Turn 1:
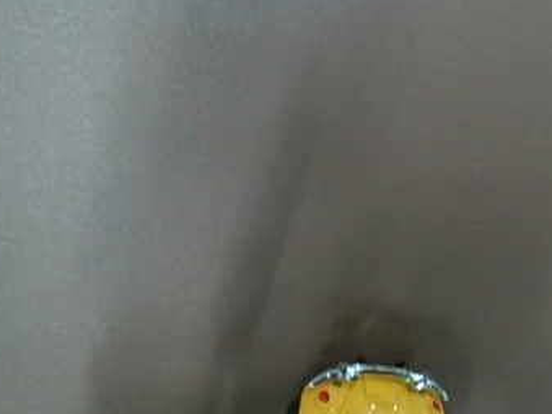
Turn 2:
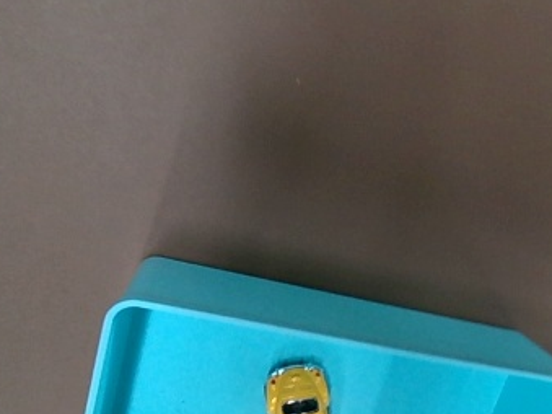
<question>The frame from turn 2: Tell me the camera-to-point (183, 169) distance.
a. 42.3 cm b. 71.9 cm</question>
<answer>a</answer>
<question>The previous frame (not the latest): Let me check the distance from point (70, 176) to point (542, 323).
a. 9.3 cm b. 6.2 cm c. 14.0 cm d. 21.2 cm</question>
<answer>c</answer>
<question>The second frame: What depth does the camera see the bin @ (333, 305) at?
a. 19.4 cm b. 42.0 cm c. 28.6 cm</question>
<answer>b</answer>
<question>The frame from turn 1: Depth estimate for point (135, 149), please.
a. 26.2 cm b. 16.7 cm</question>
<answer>b</answer>
